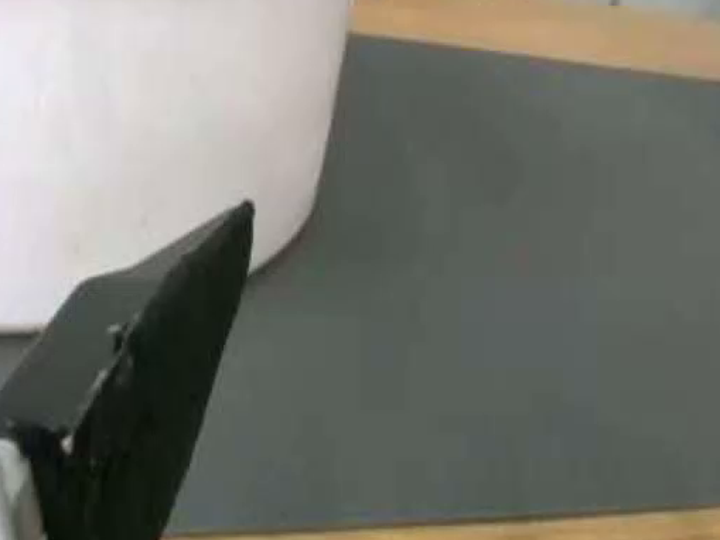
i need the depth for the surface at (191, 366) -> About 11.1 centimetres from the camera.
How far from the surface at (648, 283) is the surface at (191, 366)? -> Roughly 22.0 centimetres in a straight line.
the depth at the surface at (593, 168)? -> The camera is 36.7 centimetres from the surface at (593, 168).
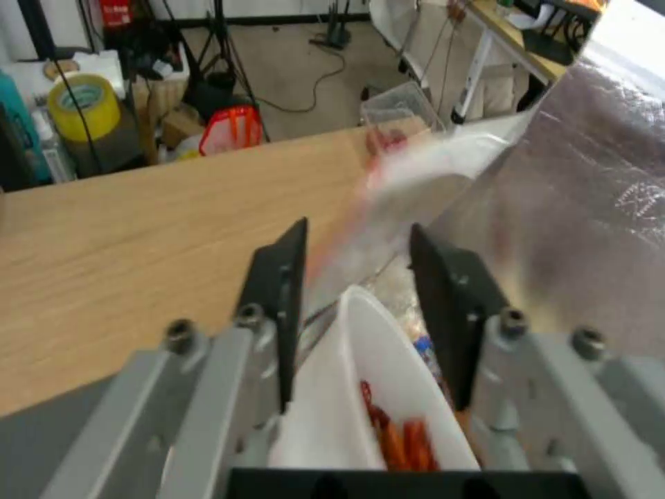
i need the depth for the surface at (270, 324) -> About 8.5 centimetres from the camera.
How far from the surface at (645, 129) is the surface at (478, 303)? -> Roughly 22.0 centimetres in a straight line.
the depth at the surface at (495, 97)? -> The camera is 164.7 centimetres from the surface at (495, 97).
